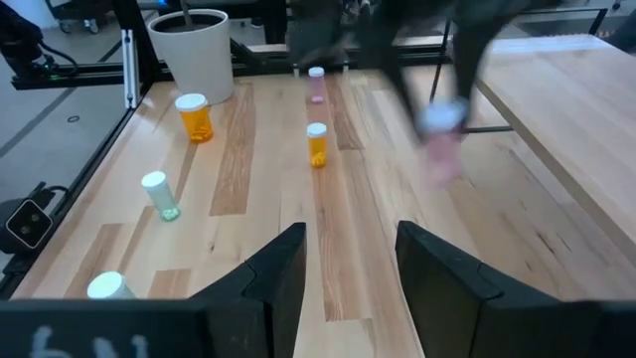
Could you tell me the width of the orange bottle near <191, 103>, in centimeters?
Around 3.9 cm.
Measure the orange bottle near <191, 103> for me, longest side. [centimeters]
Around 7.5 cm.
